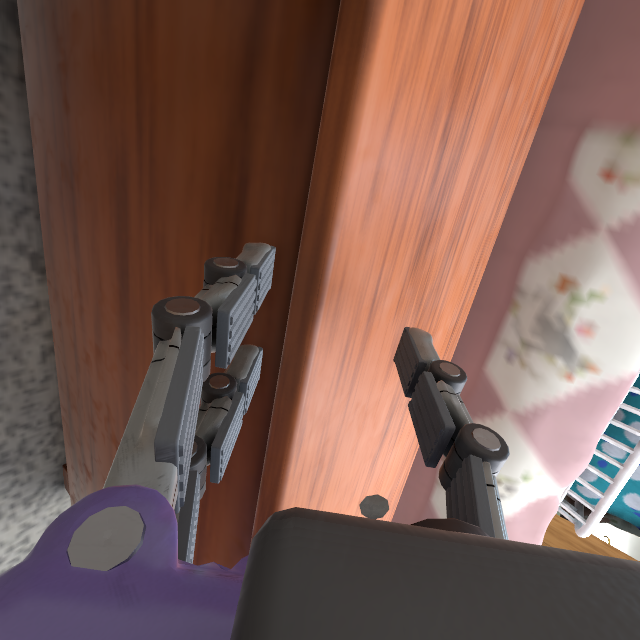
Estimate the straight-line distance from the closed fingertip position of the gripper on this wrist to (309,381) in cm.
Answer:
4.8

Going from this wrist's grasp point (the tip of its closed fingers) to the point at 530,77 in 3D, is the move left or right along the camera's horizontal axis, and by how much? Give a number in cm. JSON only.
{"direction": "right", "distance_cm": 19.5}

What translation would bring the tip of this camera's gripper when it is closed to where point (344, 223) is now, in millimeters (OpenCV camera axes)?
(6, -61, 11)

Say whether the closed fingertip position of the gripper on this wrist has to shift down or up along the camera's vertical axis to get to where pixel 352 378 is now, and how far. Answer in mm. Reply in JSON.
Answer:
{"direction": "down", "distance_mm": 28}

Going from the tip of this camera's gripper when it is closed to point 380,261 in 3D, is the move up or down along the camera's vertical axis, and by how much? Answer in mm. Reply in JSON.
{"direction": "up", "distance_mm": 51}

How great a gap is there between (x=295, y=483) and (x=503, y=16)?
340 mm

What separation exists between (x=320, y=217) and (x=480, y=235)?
0.998ft

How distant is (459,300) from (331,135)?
33.8 centimetres

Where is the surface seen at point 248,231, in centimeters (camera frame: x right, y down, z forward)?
(-4.5, -5.6, 21.5)

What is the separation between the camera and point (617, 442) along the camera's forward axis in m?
0.824

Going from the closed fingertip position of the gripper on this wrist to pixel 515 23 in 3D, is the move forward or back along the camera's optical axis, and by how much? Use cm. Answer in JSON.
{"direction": "forward", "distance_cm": 9.1}

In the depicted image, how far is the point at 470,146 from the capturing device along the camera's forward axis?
10.38 inches

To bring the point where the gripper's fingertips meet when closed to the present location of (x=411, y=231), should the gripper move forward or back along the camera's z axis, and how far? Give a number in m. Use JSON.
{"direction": "forward", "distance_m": 0.079}

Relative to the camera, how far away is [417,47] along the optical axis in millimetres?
159

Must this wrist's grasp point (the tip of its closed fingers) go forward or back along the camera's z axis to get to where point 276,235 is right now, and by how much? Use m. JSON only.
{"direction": "forward", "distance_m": 0.048}

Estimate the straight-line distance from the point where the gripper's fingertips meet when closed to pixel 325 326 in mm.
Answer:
35

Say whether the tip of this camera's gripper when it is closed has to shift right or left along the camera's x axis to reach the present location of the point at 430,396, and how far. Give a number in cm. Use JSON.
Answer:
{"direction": "right", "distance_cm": 3.4}

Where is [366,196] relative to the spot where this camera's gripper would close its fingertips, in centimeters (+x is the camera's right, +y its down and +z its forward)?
(1.8, -7.6, 1.8)

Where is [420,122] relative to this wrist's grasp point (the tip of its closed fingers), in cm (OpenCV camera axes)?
(5.0, -12.3, 3.4)

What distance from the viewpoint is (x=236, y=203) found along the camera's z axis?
21.7cm
